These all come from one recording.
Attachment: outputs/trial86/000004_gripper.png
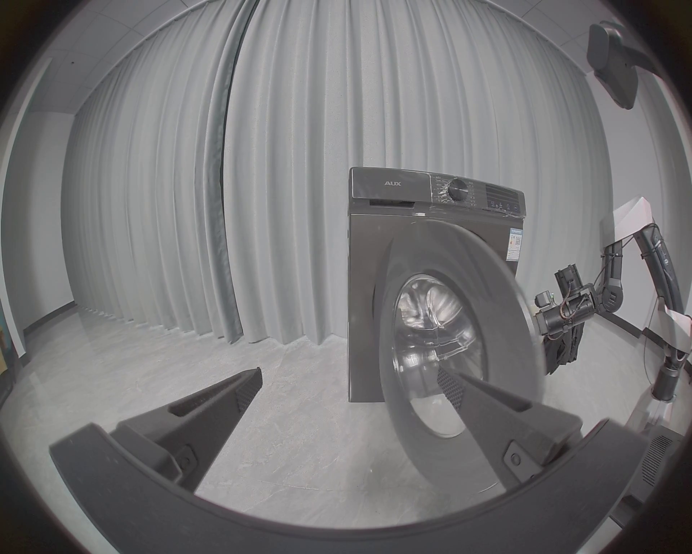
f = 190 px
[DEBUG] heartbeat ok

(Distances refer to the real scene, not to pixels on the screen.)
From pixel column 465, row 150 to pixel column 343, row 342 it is 1.282 m.
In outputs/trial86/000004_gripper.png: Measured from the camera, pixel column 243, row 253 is 0.929 m away.
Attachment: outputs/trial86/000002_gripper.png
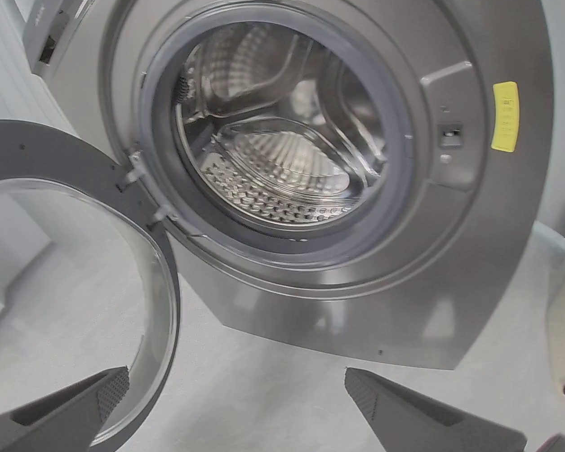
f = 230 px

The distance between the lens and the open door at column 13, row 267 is 1.775 m.
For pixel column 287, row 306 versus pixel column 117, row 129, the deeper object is pixel column 287, row 306.
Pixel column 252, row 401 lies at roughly 0.454 m from the camera.
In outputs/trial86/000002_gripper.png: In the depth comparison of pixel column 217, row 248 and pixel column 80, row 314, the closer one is pixel column 217, row 248.
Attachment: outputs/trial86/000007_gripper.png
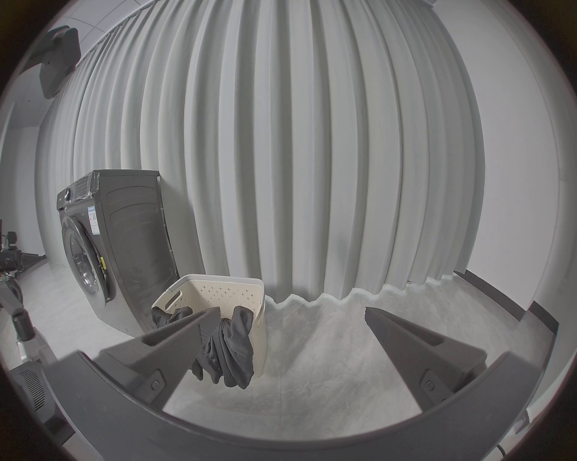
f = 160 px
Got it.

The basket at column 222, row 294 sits 0.626 m from the camera.
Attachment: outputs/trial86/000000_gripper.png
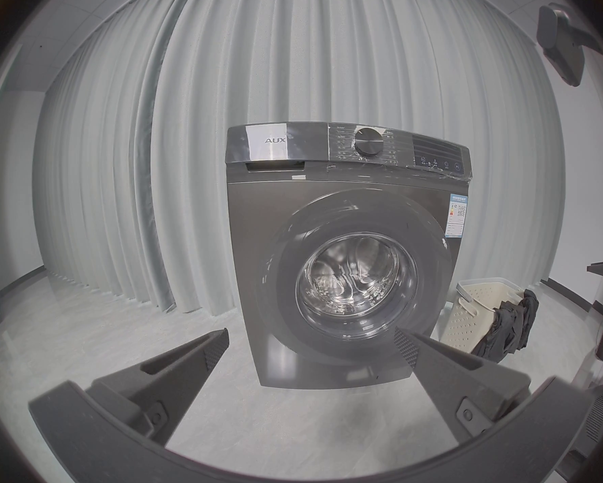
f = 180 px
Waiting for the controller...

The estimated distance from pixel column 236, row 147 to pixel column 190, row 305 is 1.038 m.
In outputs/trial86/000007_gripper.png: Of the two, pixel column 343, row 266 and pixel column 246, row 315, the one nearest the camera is pixel column 246, row 315.
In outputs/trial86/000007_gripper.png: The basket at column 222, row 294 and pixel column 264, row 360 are 0.344 m apart.
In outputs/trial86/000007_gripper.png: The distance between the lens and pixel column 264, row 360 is 0.551 m.
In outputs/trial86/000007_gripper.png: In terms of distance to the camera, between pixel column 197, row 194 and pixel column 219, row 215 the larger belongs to pixel column 219, row 215.
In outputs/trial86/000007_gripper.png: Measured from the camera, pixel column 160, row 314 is 0.371 m away.
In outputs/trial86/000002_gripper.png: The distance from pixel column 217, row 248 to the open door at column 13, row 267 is 3.682 m.
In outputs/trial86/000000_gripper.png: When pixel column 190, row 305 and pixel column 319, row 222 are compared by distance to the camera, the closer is pixel column 319, row 222.
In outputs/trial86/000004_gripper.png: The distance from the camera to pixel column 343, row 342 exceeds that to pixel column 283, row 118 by 0.352 m.
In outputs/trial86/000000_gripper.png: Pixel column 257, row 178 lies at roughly 0.352 m from the camera.
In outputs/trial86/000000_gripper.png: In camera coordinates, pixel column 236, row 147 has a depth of 0.330 m.
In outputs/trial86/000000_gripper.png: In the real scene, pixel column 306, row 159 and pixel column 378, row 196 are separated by 0.155 m, point to point.
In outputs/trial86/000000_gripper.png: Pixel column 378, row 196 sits 0.315 m from the camera.
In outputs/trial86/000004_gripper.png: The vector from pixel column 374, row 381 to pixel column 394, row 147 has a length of 1.050 m.
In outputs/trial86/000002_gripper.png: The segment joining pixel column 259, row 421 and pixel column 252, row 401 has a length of 0.051 m.
